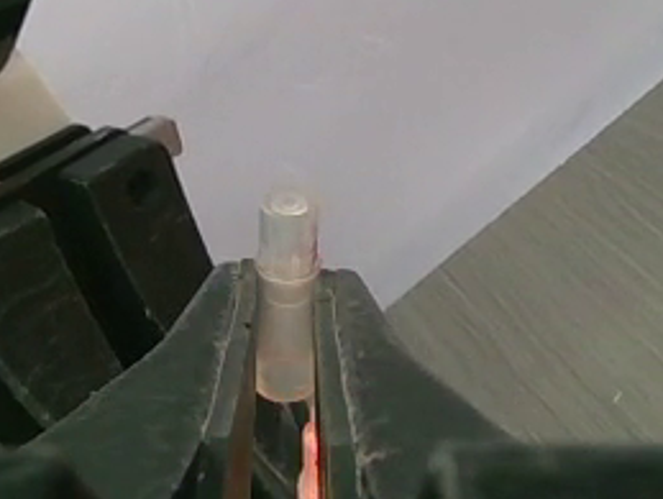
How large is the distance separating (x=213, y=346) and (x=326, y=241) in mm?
707

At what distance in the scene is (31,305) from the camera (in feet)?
0.618

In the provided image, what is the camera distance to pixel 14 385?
186mm

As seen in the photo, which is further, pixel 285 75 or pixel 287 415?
pixel 285 75

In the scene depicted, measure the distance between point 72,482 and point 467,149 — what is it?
783 millimetres

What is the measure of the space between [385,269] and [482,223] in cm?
9.0

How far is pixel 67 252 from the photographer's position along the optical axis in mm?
206

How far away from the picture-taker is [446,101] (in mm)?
787

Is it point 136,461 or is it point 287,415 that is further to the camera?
point 287,415

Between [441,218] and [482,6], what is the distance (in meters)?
0.176

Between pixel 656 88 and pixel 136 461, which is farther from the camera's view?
pixel 656 88

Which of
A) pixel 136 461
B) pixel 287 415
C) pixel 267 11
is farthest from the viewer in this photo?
pixel 267 11

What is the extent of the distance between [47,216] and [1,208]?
10 mm

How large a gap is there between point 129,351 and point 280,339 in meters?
0.082

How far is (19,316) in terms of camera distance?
0.613ft

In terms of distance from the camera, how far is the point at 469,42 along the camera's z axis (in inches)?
30.36

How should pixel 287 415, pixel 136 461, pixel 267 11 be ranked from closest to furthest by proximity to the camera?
pixel 136 461, pixel 287 415, pixel 267 11

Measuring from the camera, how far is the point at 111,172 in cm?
20.0

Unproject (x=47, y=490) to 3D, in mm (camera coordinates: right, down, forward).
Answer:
(-11, 9, 39)

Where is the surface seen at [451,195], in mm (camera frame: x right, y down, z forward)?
(98, -45, 824)

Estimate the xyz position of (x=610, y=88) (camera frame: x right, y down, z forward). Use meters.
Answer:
(0.226, -0.132, 0.816)

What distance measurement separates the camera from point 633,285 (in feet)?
2.036

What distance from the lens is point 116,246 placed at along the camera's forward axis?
0.200 metres
